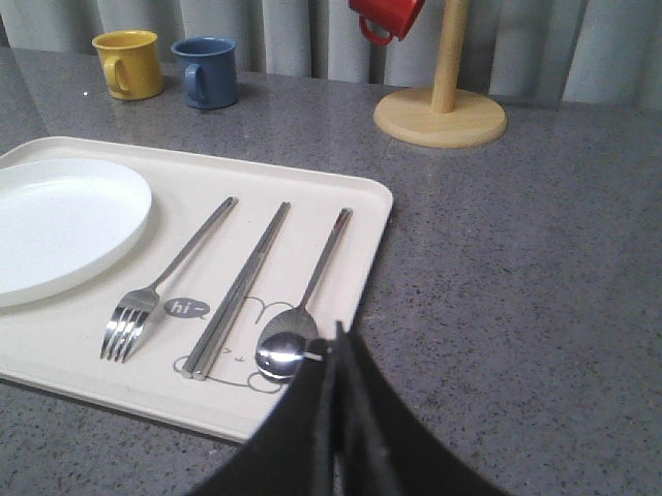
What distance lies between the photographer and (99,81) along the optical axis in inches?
27.29

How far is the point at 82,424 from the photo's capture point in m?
0.275

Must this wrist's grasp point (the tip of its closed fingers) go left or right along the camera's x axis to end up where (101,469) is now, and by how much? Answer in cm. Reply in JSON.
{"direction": "left", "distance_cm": 11.5}

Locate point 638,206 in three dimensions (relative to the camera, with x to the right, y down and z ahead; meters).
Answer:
(0.269, -0.026, 0.446)

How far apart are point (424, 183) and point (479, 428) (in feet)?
0.839

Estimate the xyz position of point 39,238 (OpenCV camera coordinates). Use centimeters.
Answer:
(-22.3, 0.2, 39.7)

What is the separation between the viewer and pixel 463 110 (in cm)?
58.7

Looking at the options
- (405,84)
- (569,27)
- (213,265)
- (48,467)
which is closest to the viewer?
(48,467)

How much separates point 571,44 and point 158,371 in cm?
58.9

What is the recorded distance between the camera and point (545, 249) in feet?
1.298

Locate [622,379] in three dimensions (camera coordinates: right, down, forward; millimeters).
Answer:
(170, 83, 297)

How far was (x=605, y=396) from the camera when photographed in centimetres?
28.8

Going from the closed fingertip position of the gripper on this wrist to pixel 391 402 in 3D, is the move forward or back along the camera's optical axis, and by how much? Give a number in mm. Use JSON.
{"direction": "back", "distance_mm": 32}

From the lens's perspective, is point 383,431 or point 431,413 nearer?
point 383,431

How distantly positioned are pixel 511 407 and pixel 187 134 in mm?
429

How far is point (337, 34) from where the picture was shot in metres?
0.676

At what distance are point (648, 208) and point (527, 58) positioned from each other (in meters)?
0.270

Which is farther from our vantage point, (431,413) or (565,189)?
(565,189)

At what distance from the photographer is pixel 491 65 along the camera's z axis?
0.657m

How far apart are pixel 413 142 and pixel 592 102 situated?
259 millimetres

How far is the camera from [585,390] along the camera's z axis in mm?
291

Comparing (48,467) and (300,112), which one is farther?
(300,112)

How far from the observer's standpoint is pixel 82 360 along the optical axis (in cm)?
30.6

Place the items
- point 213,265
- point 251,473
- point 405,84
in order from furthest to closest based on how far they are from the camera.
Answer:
point 405,84, point 213,265, point 251,473

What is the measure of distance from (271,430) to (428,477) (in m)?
0.025

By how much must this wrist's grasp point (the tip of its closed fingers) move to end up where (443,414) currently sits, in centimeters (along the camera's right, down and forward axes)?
(6.0, 6.5, 16.2)

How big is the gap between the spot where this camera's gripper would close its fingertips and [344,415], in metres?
0.029
